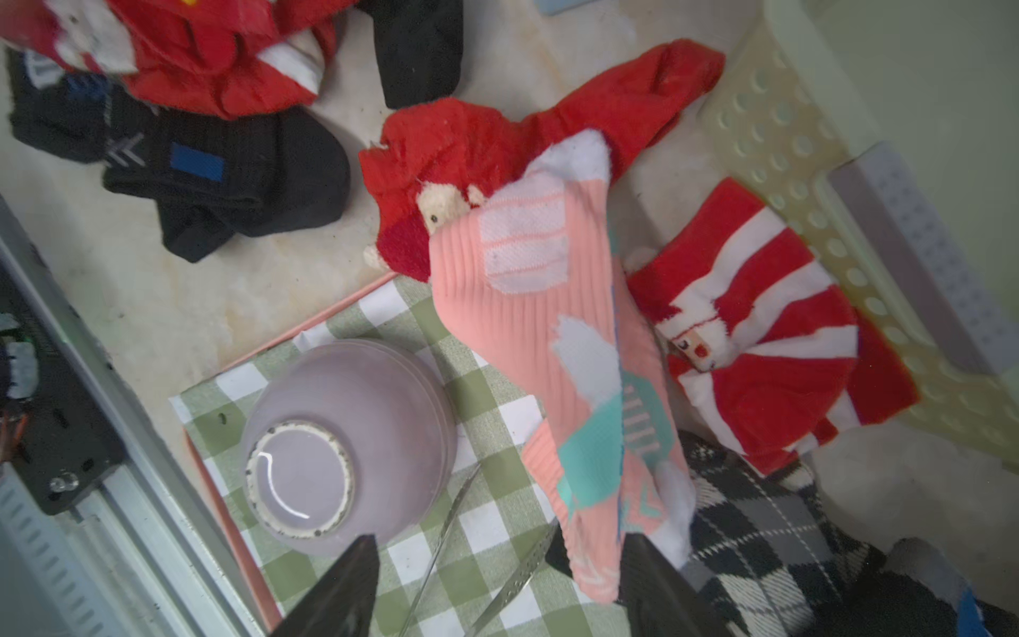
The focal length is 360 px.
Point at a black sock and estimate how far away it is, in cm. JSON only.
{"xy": [419, 27], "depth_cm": 18.0}
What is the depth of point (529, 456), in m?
0.188
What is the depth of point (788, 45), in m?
0.111
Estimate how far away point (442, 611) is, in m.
0.215
